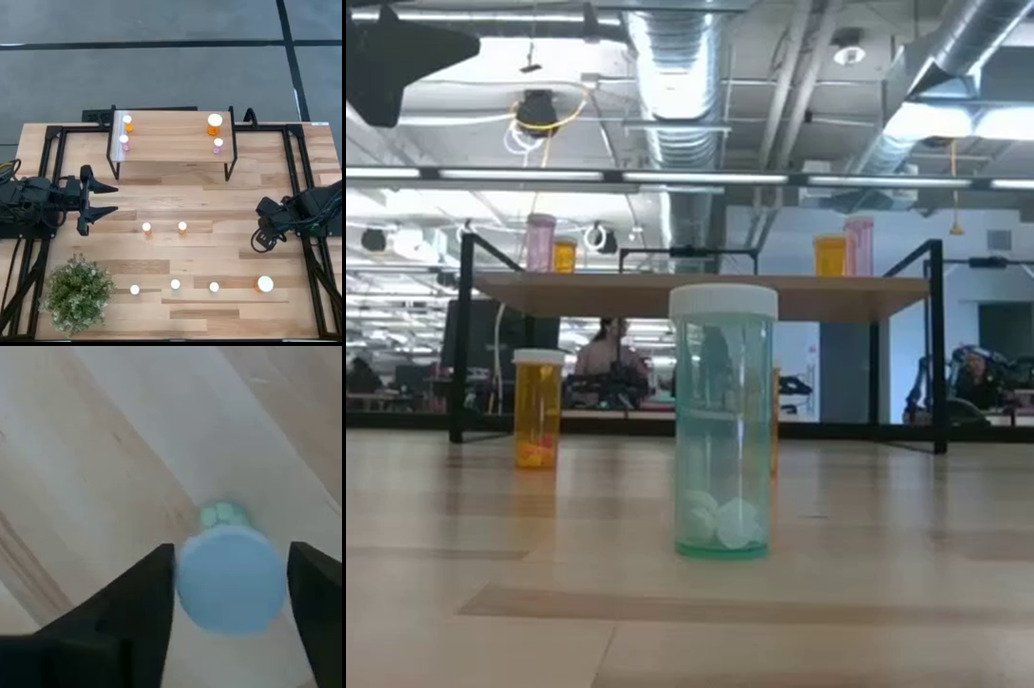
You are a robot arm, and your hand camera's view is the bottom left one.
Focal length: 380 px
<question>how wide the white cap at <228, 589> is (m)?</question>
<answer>About 0.027 m, judging by the image.</answer>
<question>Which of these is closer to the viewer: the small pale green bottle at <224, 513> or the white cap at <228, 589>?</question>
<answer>The white cap, it seems.</answer>
